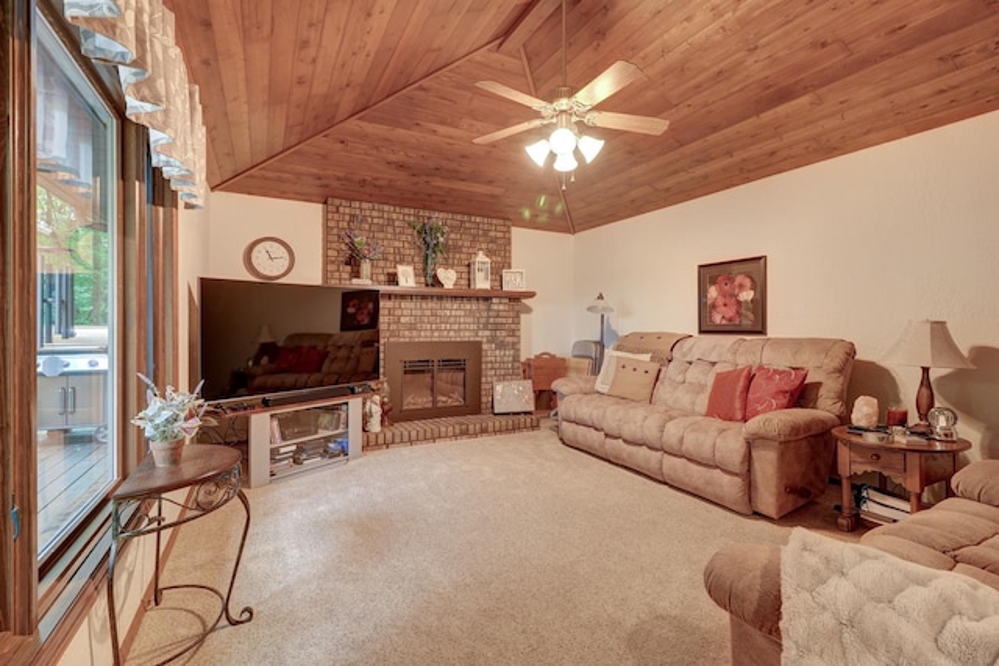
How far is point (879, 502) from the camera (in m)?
2.697
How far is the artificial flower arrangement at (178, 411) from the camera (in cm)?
169.5
